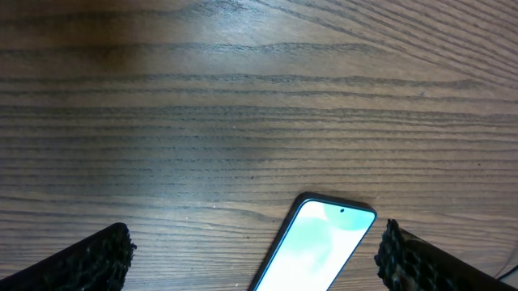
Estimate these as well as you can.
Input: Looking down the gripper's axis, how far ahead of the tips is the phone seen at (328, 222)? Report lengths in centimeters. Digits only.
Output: 8.6
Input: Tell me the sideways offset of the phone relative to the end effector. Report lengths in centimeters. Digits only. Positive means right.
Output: 5.4
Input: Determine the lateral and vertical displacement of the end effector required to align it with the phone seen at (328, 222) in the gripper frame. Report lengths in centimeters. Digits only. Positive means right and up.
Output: (5.4, -7.1)
